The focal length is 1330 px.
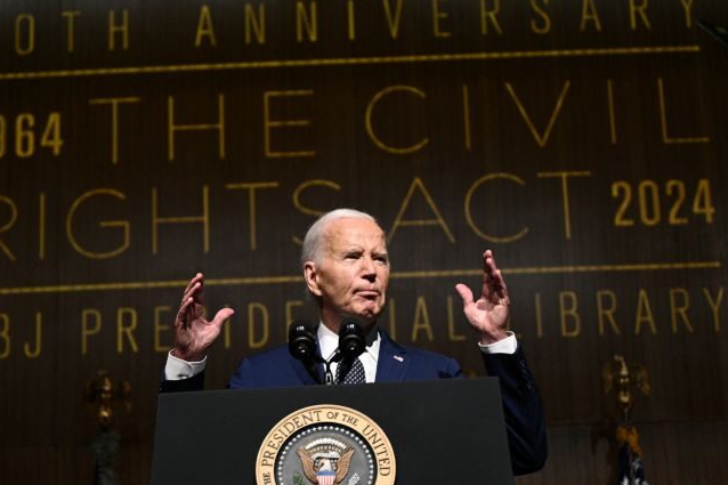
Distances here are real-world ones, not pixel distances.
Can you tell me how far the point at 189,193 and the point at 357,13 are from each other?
1.24 m

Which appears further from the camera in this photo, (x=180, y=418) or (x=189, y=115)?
(x=189, y=115)

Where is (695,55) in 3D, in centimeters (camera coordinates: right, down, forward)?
(163, -92, 658)

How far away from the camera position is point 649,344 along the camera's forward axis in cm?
621

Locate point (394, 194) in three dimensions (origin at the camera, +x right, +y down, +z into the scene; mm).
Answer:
(146, -231, 6405)

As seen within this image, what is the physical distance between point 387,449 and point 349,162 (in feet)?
13.7

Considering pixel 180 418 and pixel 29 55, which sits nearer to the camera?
pixel 180 418

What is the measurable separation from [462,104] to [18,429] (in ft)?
8.64

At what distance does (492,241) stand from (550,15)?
1219 millimetres

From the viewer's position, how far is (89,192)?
6424mm

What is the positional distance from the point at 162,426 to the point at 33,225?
4.17 m

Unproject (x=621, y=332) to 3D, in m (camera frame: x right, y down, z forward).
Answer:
(1.20, 0.42, 6.23)

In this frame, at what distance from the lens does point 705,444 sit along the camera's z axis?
6077 mm

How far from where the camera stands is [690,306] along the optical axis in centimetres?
625

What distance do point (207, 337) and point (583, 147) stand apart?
371 cm

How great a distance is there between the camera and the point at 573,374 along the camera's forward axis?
6.18 metres

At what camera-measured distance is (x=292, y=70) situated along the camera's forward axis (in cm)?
656

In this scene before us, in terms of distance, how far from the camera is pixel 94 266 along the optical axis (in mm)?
6318

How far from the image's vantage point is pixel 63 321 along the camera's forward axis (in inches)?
246

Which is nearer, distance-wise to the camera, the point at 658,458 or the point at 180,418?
the point at 180,418

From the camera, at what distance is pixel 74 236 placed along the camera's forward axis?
636 centimetres
